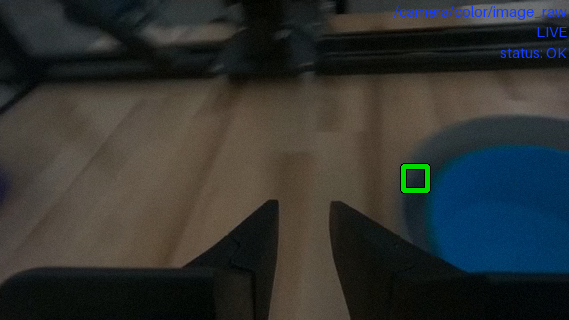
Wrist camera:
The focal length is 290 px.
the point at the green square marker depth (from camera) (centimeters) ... 17.4
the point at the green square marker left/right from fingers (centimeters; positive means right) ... +7.0
